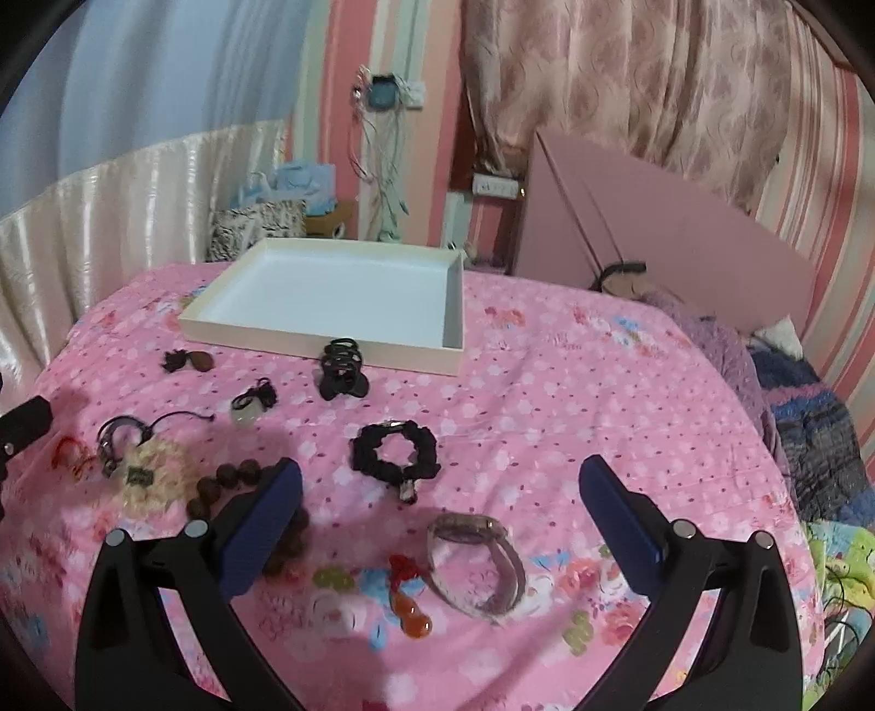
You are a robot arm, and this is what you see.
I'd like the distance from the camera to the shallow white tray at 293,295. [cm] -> 41.8cm
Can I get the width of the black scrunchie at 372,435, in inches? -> 2.5in
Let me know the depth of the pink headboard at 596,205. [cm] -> 91.3cm
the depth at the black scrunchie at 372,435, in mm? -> 257mm
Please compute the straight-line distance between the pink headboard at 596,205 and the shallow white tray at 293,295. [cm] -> 94.8cm
